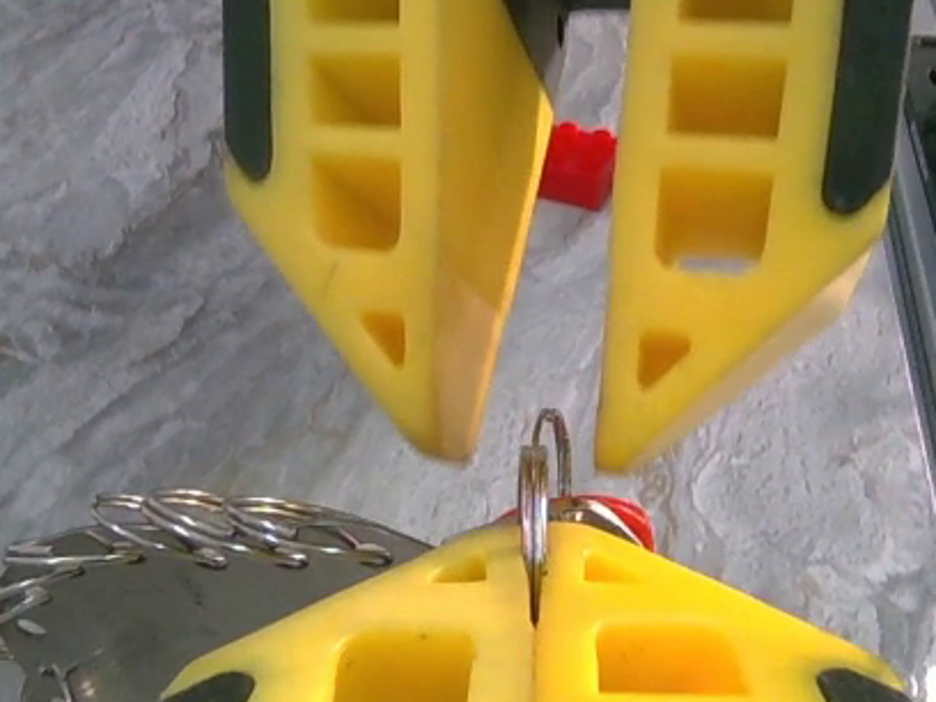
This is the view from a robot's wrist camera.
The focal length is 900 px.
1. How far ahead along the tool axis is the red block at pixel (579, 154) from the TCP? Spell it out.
Twelve inches.
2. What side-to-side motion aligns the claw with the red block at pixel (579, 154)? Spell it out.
One inch right.
